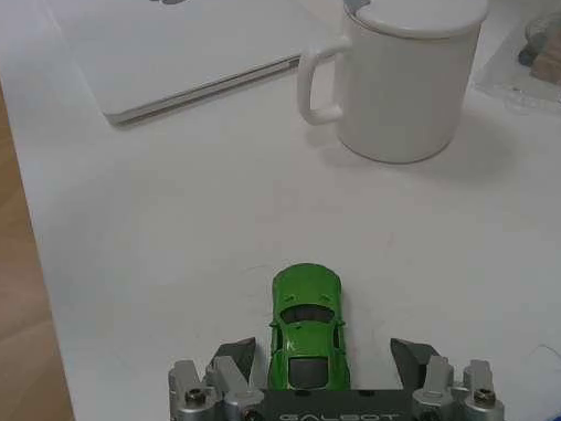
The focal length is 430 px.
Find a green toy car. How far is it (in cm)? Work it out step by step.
Pixel: (308, 327)
Opposite edges: (271, 326), (343, 326)
Apparent size = 343 − 271 = 72 px
Real size ≈ 3.7 cm
Depth = focal length × real size ÷ apparent size = 430 × 3.7 ÷ 72 = 22.1 cm
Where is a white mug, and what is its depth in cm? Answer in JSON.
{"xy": [406, 71], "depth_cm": 25.4}
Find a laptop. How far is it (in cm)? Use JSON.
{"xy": [187, 34], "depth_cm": 39.4}
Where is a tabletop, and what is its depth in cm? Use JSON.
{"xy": [152, 217], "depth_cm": 28.4}
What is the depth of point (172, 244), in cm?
27.1
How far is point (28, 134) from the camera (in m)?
0.334
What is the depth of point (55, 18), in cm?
41.7
